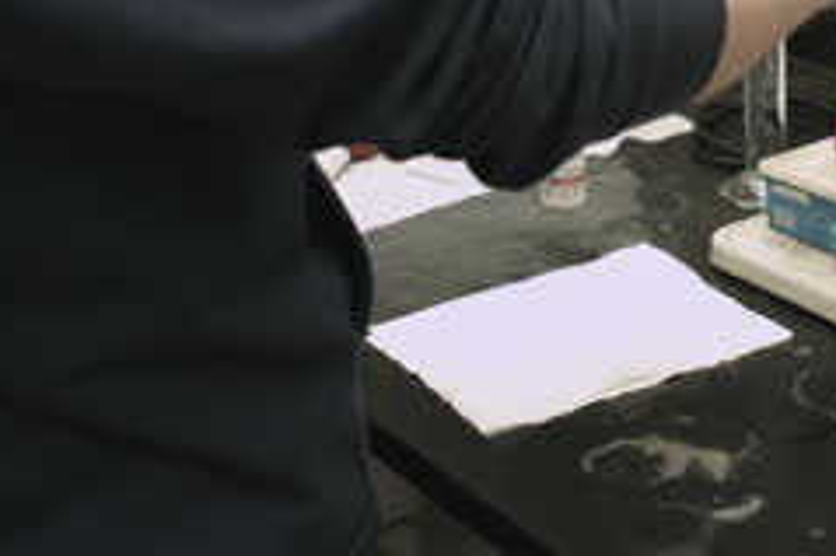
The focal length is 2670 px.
Which has more distance from the camera: point (257, 410) or point (690, 410)? Answer in a sentence.
Answer: Checking point (690, 410) against point (257, 410), the farther from the camera turns out to be point (690, 410).
Give the depth of the white paper towel @ (571, 337) relative to the camera. Answer in a sentence.
Answer: The camera sees the white paper towel @ (571, 337) at a depth of 1.90 m.
Looking at this photo, what's the depth of point (243, 57)? Answer in a sentence.
Answer: From the viewpoint of this photo, point (243, 57) is 1.40 m away.
Point (8, 243) is how far from the camera? Answer in a sentence.
Answer: In this image, the depth of point (8, 243) is roughly 1.45 m.
Determine the distance from point (257, 410) to the white paper towel @ (571, 337). Tell me briefly.
Answer: Straight-line distance, point (257, 410) to the white paper towel @ (571, 337): 0.39 m.
Not the pixel distance, the real one: how far is point (690, 410) from point (8, 243)? Answer in a sentence.
Answer: As the crow flies, point (690, 410) to point (8, 243) is 0.52 m.
